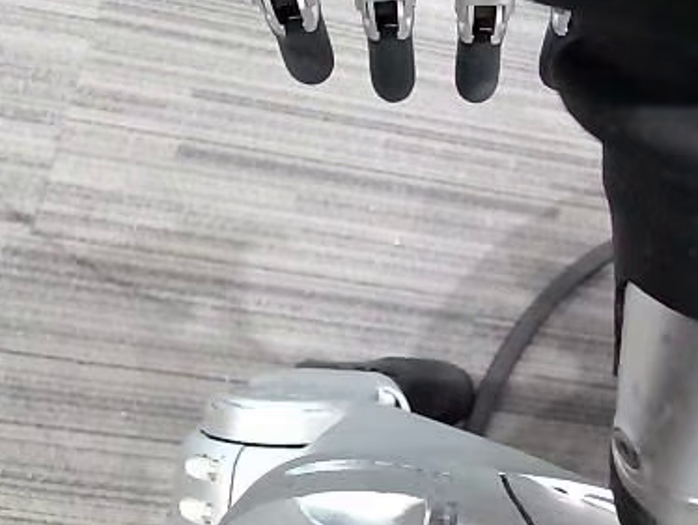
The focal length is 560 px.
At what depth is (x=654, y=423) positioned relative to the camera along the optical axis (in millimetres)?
70

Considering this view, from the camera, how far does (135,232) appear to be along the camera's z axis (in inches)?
24.10

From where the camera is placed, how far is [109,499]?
58.0cm

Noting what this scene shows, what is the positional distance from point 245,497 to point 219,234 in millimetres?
504

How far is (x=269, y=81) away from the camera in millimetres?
624

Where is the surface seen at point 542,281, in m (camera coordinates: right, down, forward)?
(0.206, 0.020, 0.579)

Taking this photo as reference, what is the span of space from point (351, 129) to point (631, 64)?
57.5cm

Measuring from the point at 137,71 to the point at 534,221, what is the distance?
1.476ft

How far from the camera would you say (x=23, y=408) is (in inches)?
23.45

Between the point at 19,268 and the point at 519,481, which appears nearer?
the point at 519,481

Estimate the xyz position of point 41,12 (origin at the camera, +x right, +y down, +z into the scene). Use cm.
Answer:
(-31.7, -26.5, 64.8)

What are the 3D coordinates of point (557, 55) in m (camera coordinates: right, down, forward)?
(0.024, -0.024, 0.061)

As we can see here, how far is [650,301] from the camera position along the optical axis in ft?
0.20

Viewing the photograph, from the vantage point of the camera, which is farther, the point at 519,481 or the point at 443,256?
the point at 443,256

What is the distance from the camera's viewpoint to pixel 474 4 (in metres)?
0.16

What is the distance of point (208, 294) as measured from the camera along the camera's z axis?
59.9 centimetres

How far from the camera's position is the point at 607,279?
0.58 m

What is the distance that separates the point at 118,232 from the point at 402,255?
0.927ft

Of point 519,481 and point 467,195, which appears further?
point 467,195

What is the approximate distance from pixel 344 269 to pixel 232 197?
13.8 cm

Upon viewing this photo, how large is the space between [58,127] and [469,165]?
0.42 metres
